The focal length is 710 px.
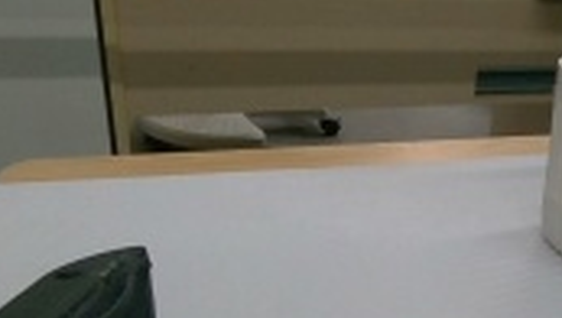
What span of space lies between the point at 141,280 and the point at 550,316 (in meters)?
0.27

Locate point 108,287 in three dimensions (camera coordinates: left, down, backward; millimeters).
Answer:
(19, 15, -84)

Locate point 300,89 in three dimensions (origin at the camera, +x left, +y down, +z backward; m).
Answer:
(-0.049, -0.149, -1.572)

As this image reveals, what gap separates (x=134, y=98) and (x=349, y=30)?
46.2 cm

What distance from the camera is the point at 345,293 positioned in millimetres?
337

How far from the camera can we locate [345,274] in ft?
1.16

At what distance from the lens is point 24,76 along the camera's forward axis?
4.652ft

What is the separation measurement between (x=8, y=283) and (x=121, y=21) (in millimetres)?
1155

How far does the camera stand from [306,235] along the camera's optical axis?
396 mm

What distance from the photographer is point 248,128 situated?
209.0 centimetres

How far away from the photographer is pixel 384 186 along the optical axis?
0.46 meters

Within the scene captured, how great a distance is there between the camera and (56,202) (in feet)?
1.43

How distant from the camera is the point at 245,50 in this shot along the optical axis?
1.51 meters

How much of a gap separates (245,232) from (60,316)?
32.4 cm

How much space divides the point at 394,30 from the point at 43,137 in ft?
2.43

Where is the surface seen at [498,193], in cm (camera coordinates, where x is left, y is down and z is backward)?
(-14.4, 2.2, -45.1)

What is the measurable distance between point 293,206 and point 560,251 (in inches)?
6.30

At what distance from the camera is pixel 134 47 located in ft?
4.84
